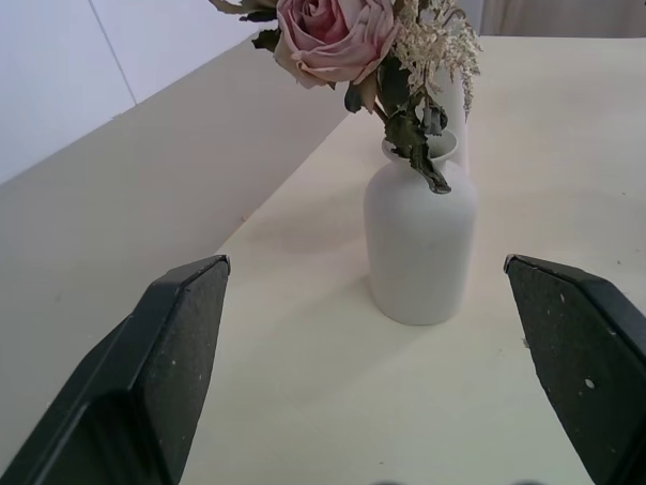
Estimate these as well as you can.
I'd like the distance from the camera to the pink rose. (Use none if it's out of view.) 17.1 centimeters.
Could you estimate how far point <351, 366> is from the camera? 30.4 centimeters.
